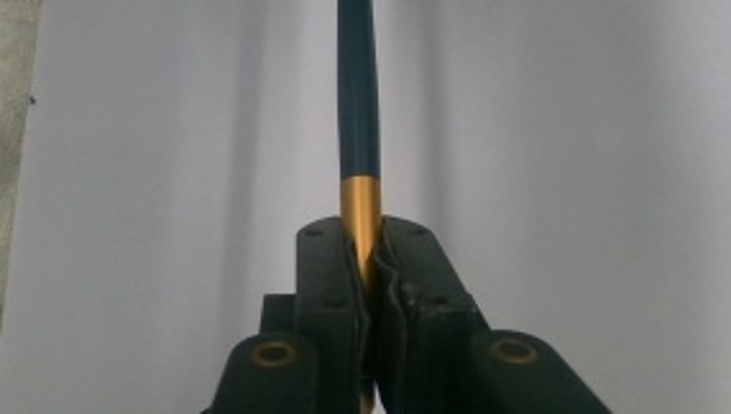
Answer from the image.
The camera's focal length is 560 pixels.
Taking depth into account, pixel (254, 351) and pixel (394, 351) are 2.1 cm apart.
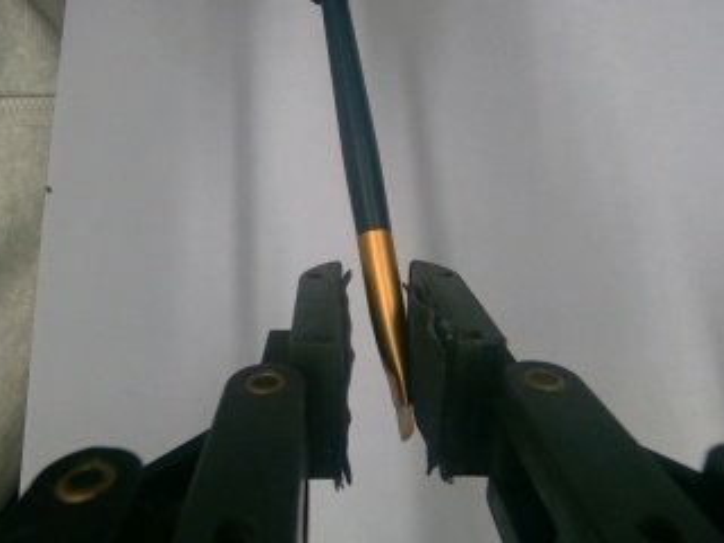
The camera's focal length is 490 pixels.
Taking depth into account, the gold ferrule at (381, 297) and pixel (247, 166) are 13.5 cm apart.
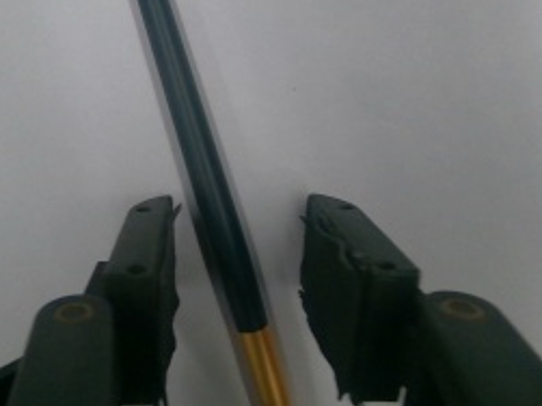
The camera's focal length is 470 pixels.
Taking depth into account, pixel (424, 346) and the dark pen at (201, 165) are 6.1 cm apart.
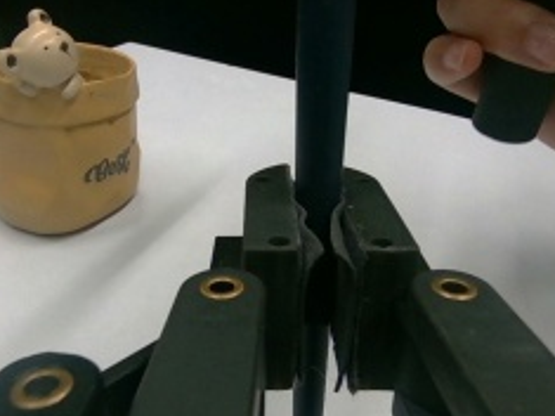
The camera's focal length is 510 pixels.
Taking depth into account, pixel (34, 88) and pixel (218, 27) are 62.6 cm apart.
